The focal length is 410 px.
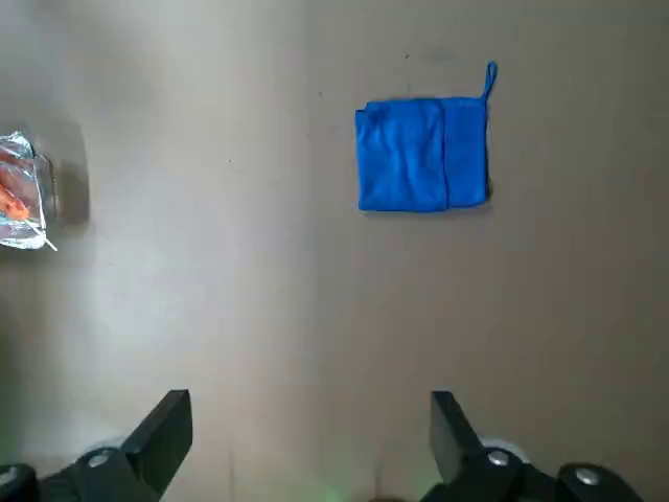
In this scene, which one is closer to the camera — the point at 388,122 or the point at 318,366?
the point at 388,122

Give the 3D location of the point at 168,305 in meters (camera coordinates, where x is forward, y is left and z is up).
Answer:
(0.610, 0.252, -0.080)

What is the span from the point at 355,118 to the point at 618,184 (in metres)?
0.361

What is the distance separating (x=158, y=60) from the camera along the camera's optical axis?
54.8 cm

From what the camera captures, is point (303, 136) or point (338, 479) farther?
point (338, 479)

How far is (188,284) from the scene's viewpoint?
0.602m

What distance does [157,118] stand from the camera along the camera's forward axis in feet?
1.844

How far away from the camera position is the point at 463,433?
4.32 inches

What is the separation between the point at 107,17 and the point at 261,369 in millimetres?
539

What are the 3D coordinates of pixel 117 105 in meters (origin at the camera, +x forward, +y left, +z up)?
(0.562, 0.306, 0.207)

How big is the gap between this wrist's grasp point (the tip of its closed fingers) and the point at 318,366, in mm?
470

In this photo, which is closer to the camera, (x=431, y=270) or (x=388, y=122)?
(x=388, y=122)

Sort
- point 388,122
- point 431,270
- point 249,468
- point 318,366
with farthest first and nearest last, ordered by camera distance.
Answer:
1. point 249,468
2. point 318,366
3. point 431,270
4. point 388,122

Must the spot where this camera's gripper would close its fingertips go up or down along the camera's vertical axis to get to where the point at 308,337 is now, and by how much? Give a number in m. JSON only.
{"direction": "down", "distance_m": 0.071}

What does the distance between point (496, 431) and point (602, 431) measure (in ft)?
0.509

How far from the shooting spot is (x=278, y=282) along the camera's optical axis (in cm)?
59.1

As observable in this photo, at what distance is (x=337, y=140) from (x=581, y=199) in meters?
0.340

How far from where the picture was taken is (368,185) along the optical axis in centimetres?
55.1

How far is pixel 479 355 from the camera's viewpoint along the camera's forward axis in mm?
590

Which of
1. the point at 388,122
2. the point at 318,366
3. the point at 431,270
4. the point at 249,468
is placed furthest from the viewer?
the point at 249,468

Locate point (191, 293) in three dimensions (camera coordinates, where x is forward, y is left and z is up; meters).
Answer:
(0.604, 0.215, -0.061)

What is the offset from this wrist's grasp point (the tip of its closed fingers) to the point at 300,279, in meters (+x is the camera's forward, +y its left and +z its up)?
(0.433, 0.043, 0.016)

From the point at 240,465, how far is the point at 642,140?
0.750 meters

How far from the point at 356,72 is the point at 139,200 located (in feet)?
1.167

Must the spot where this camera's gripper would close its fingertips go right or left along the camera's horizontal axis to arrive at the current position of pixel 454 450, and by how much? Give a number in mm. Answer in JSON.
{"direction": "right", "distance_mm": 41}

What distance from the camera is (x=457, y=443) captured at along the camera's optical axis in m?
0.107

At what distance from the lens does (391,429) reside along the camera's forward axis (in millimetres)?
620
